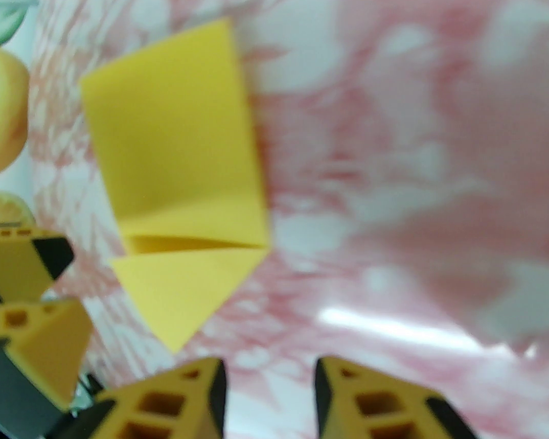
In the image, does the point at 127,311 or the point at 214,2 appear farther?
the point at 127,311

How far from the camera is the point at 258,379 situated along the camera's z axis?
177 mm

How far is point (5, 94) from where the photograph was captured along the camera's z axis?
1.560 ft

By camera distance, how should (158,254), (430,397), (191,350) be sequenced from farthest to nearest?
(191,350) > (158,254) > (430,397)

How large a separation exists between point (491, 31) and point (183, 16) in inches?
6.21

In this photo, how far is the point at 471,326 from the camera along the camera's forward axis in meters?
0.100

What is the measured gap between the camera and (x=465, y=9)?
0.079 metres

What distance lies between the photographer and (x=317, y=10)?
0.113m

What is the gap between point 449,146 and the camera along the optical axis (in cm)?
9.6

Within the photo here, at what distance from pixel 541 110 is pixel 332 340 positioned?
0.395ft

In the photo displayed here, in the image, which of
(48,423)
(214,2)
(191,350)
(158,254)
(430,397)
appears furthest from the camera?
(191,350)

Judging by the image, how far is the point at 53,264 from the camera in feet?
0.498

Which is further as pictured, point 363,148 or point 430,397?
point 363,148

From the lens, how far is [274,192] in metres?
0.145

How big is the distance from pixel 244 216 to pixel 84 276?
288 mm

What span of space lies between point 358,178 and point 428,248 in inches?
1.39

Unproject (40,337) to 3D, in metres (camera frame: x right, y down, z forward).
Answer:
(-0.075, 0.038, 0.084)

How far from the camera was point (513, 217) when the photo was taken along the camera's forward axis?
0.086 metres

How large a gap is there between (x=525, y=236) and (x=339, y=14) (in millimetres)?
101

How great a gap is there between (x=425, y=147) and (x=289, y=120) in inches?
2.20

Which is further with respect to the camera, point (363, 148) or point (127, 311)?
point (127, 311)

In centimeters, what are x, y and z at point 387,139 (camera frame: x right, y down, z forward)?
(3.8, -2.7, 10.9)

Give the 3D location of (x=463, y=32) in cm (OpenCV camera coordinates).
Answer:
(6.0, -5.9, 8.3)
